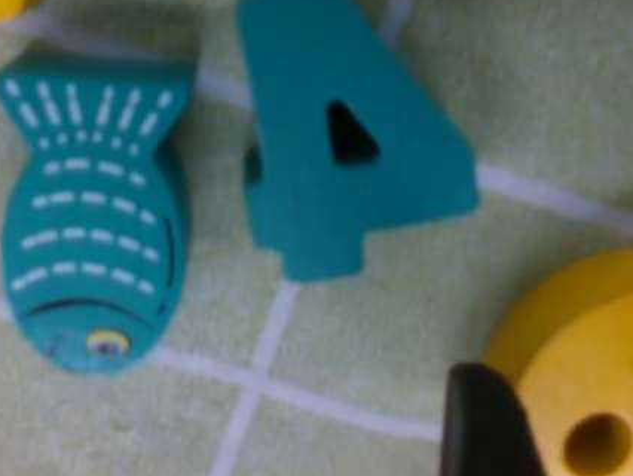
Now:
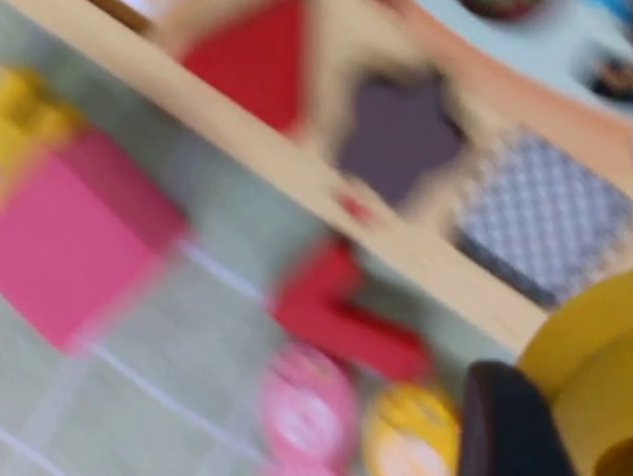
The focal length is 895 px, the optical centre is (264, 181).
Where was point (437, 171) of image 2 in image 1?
out of view
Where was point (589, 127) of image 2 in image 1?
out of view
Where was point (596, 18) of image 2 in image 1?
out of view
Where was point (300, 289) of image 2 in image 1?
out of view
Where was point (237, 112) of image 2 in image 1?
out of view
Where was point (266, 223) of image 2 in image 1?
out of view
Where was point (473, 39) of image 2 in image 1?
out of view
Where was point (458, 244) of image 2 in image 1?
out of view
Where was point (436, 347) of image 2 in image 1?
out of view
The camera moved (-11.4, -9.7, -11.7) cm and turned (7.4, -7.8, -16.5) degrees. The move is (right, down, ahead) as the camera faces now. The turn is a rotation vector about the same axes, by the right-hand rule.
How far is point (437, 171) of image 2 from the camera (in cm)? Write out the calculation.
Match in image 1: out of view, so can't triangulate
Estimated depth: about 22.5 cm
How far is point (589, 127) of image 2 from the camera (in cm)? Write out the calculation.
Match in image 1: out of view, so can't triangulate
Estimated depth: about 22.1 cm
